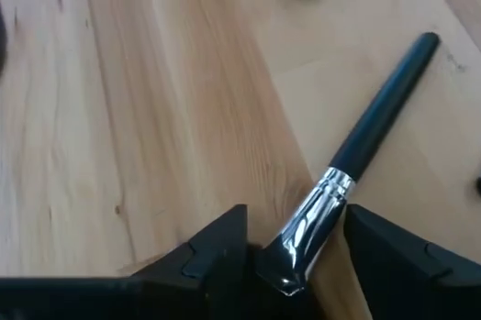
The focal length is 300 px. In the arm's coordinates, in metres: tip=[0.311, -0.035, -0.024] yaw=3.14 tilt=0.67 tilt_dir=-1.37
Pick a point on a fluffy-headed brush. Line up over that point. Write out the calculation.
Fluffy-headed brush: at (344, 183)
Where the gripper would land: (299, 219)
Error right in the picture ~ 0.017 m
Error up in the picture ~ 0.010 m
Picture right, in the arm's axes = (cos(yaw), sin(yaw)) = (cos(3.14), sin(3.14)) = (-1.000, 0.002)
Picture up, in the arm's axes = (-sin(yaw), cos(yaw)) = (-0.002, -1.000)
Move = error right * picture right + error up * picture up = 0.017 * (-1.000, 0.002) + 0.010 * (-0.002, -1.000) = (-0.017, -0.010) m
Goal = tip + move = (0.311, -0.035) + (-0.017, -0.010) = (0.294, -0.045) m
Length of the move = sqrt((-0.017)**2 + (-0.010)**2) = 0.01972 m
Lined up before the move (within 0.02 m)? 0.01972 < 0.02, so yes
